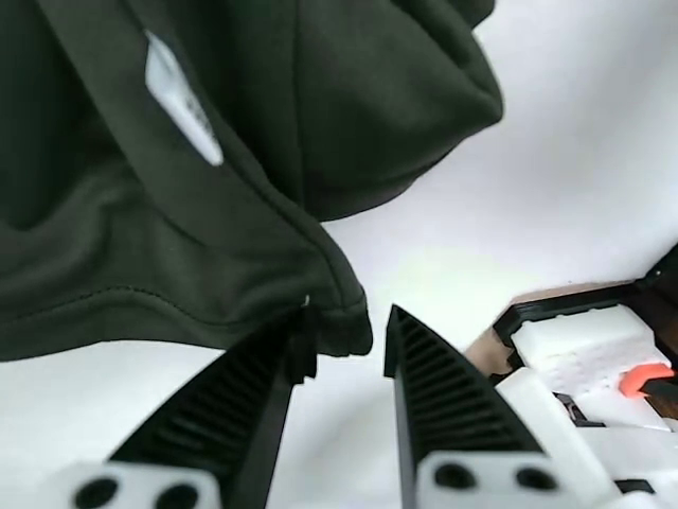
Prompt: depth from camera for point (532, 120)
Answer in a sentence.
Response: The depth is 14.6 cm.

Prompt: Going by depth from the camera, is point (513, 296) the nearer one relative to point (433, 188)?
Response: no

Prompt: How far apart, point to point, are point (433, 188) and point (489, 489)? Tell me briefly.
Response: Estimated: 9.8 cm.

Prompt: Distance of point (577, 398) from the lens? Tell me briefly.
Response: 22.1 cm, roughly.

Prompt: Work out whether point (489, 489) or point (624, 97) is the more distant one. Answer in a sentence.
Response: I think point (624, 97).

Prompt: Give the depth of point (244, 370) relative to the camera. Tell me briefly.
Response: Close to 10.5 cm.

